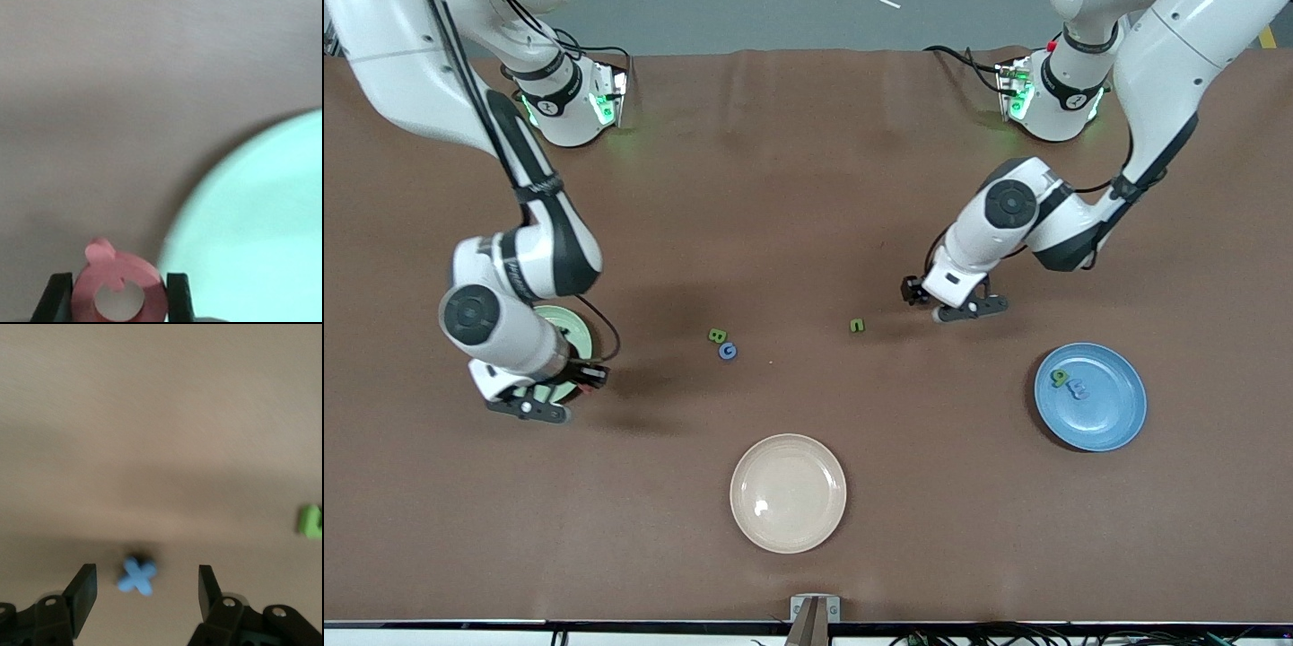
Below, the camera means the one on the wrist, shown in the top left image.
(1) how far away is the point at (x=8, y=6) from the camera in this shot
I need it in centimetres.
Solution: 20.7
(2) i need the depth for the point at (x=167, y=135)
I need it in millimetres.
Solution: 224
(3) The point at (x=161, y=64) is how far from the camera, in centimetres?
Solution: 21.7
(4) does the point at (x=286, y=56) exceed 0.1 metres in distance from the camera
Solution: Yes
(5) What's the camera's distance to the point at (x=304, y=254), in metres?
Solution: 0.238
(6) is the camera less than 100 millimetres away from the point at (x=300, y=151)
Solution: No
